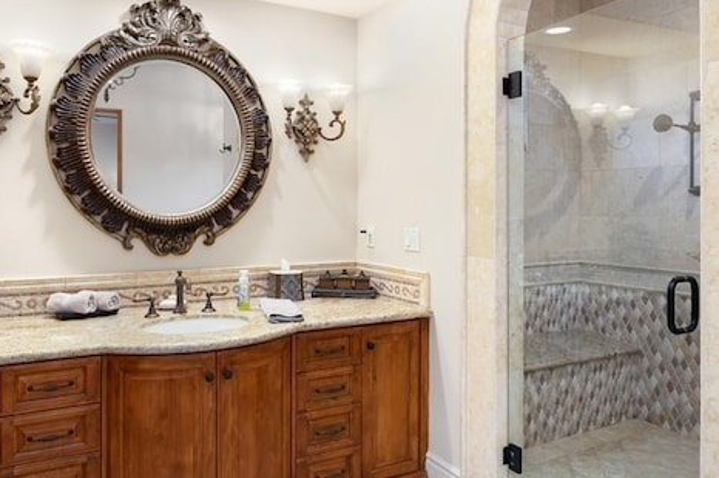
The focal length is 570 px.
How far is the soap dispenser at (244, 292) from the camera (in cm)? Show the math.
Opposite edges: (243, 269), (243, 310)
Actual span ~ 19.6 cm
Span in pixels = 310 - 269 = 41 px
Distance from the camera = focal length * actual span / span in pixels = 570 * 19.6 / 41 = 272.5 cm
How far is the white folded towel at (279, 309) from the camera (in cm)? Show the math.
Opposite edges: (261, 310), (301, 310)
Actual span ~ 17.5 cm
Span in pixels = 301 - 261 = 40 px
Distance from the camera = focal length * actual span / span in pixels = 570 * 17.5 / 40 = 249.4 cm
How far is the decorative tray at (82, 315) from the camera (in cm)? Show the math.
Opposite edges: (53, 315), (117, 313)
Actual span ~ 28.0 cm
Span in pixels = sqrt((117 - 53)**2 + (315 - 313)**2) = 64 px
Distance from the camera = focal length * actual span / span in pixels = 570 * 28.0 / 64 = 249.4 cm
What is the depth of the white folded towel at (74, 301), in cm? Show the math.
Opposite edges: (45, 303), (96, 303)
Actual span ~ 21.6 cm
Span in pixels = 96 - 45 = 51 px
Distance from the camera = focal length * actual span / span in pixels = 570 * 21.6 / 51 = 241.4 cm
